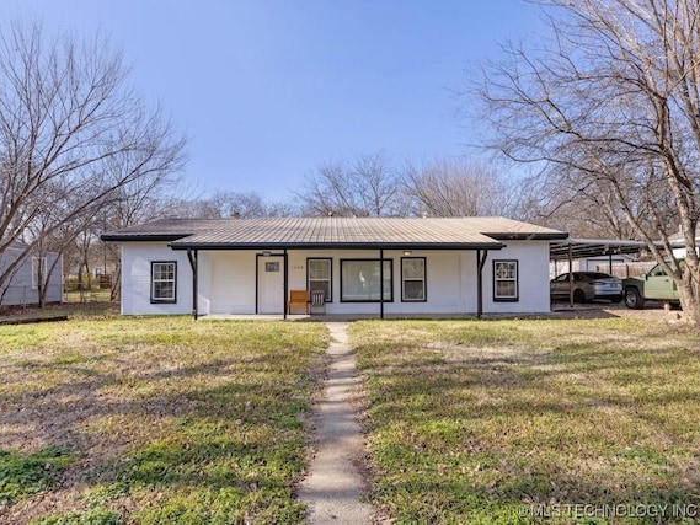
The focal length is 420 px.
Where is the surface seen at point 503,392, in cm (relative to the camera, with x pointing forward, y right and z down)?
(490, 179, 152)

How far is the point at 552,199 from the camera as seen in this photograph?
11.0 metres

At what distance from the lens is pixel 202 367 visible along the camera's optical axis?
6.09m

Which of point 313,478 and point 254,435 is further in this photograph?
point 254,435

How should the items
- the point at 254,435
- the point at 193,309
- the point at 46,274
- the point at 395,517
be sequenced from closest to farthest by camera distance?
the point at 395,517 < the point at 254,435 < the point at 193,309 < the point at 46,274

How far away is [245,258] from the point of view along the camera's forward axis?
43.6 ft

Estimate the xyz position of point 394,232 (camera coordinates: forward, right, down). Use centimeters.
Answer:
(1325, 140, -94)

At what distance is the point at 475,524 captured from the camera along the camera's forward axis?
247cm

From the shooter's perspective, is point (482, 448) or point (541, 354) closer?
point (482, 448)

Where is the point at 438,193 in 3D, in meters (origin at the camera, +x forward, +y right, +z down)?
(30.42, 6.42, -5.01)

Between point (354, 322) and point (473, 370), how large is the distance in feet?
17.7

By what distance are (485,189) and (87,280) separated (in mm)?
29425

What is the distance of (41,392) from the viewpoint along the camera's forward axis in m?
4.92

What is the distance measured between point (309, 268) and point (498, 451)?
34.0 ft

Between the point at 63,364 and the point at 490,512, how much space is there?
6.34 meters

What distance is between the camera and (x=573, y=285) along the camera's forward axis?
16.6m

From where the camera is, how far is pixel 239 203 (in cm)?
4465

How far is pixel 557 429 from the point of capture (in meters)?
3.81

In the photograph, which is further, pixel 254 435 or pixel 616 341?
pixel 616 341

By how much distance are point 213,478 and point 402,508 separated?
1360 millimetres

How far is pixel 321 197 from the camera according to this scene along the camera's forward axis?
3525cm

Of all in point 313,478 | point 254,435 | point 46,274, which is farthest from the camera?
point 46,274

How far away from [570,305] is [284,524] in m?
15.1
